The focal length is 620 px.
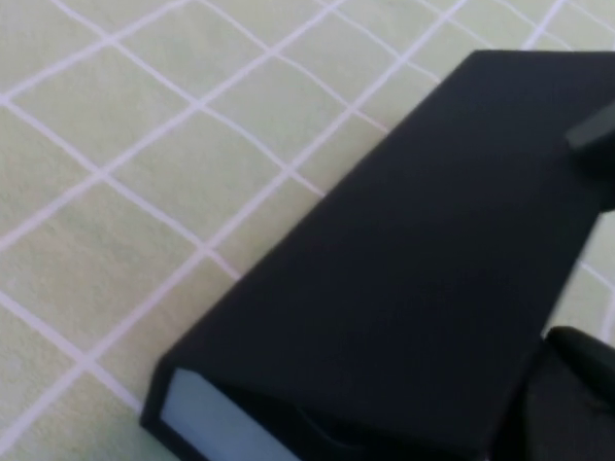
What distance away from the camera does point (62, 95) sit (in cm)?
20.1

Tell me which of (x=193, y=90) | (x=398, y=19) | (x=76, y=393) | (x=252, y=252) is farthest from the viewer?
(x=398, y=19)

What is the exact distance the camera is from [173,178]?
195mm

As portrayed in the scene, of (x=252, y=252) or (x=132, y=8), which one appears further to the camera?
(x=132, y=8)

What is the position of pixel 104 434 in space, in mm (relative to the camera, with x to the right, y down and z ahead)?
(-47, 47, 143)

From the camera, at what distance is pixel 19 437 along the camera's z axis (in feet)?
0.450

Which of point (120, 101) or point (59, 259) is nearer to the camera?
point (59, 259)

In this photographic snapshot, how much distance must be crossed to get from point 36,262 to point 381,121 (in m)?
0.138

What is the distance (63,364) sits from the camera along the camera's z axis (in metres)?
0.150

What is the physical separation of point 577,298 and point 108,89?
18.0 cm

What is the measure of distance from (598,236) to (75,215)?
198 mm

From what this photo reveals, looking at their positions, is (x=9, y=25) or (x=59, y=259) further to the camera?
(x=9, y=25)

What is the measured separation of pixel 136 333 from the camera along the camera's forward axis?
160 mm

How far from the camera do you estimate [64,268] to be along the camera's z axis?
0.542 feet

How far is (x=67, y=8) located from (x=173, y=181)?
0.084 meters

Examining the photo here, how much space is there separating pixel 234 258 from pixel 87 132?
62mm

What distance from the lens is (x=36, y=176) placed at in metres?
0.180

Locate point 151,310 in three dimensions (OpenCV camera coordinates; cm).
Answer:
(-4.1, 2.1, 16.5)

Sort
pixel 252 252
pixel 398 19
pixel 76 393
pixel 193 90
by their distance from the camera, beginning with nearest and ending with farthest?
pixel 76 393
pixel 252 252
pixel 193 90
pixel 398 19

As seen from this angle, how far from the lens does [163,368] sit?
15.3 cm

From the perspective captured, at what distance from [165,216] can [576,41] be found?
0.826ft

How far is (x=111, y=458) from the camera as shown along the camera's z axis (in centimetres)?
14.0

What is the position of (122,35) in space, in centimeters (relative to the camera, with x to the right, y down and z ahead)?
(-6.7, -7.0, 22.7)
